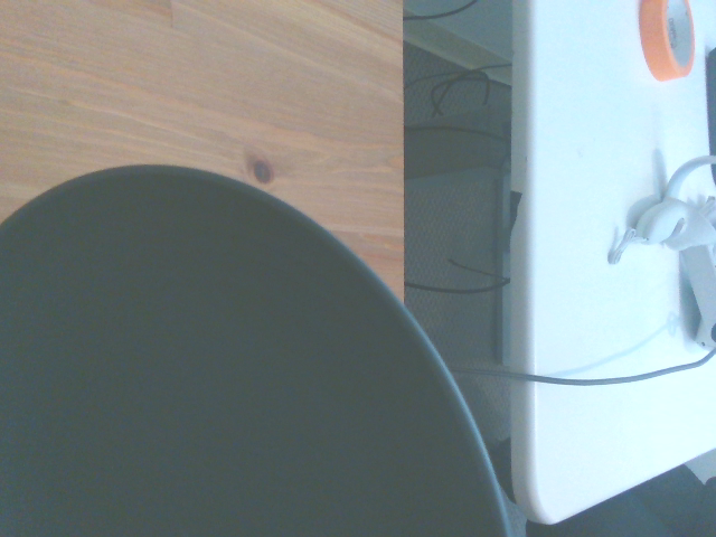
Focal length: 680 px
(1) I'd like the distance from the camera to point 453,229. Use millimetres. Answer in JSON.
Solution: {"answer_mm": 1874}
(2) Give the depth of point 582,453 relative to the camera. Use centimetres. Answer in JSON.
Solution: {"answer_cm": 61.4}
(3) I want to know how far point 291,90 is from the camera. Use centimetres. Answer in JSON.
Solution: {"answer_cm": 40.5}
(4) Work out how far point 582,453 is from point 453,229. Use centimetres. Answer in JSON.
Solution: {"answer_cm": 129.4}
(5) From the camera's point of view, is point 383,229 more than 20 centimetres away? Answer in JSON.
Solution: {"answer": true}
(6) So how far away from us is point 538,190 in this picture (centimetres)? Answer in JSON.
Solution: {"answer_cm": 57.8}
